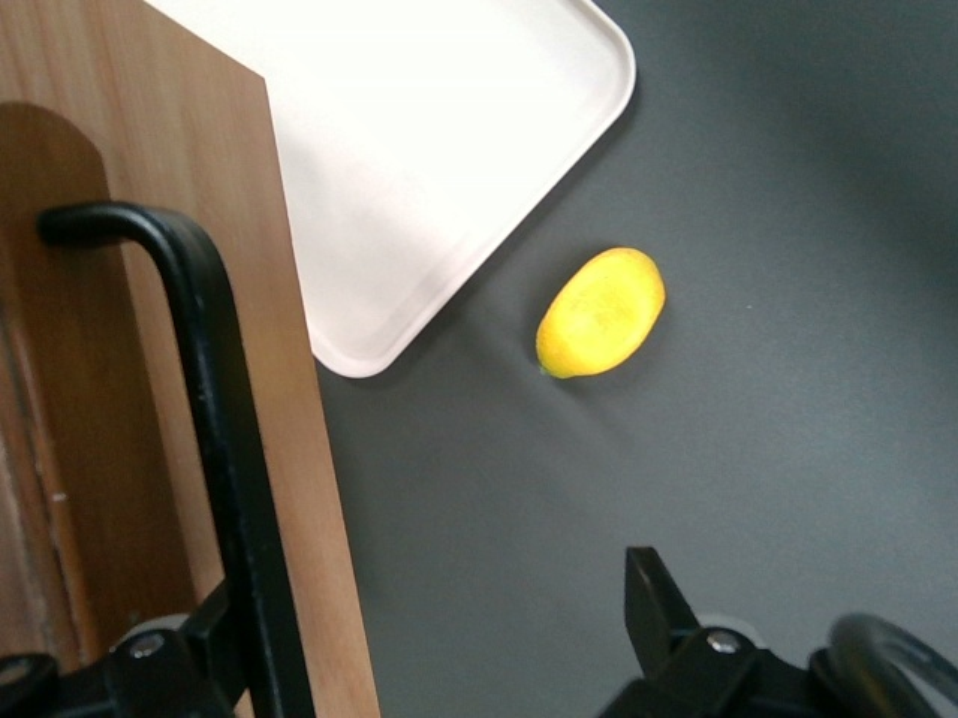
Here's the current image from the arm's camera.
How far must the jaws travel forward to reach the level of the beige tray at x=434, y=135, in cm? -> 22.8 cm forward.
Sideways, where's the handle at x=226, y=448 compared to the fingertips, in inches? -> 1.5 in to the left.
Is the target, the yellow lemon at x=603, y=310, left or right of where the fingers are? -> Right.
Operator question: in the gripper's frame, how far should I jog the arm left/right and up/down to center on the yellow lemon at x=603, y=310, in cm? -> 7.5 cm to the right, then 5.9 cm up.
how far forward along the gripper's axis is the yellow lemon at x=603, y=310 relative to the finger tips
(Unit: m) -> Approx. 0.177 m.
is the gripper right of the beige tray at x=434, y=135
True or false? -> true
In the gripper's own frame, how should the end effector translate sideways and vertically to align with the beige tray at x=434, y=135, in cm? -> 2.3 cm to the left, then 16.6 cm up.
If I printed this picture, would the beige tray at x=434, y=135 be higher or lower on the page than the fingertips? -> Higher.
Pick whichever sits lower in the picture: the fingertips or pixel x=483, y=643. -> Pixel x=483, y=643.
